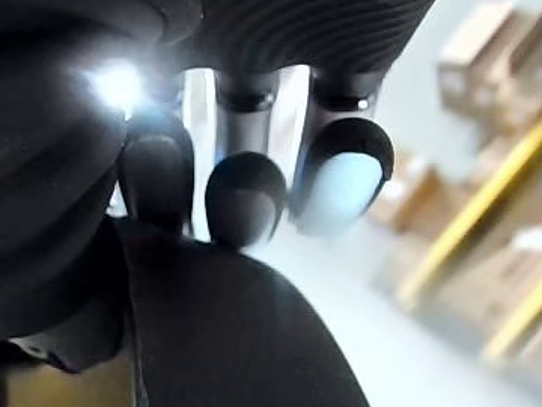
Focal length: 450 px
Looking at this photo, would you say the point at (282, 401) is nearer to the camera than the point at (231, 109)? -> yes
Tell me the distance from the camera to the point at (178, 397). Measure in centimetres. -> 7.5 cm
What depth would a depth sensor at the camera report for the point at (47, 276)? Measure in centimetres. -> 7.3 cm
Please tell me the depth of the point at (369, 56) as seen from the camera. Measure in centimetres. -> 10.7 cm
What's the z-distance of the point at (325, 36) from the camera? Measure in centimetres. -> 9.5 cm
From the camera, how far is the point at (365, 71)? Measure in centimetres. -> 11.3 cm
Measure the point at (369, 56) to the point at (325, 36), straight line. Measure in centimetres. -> 1.5 cm
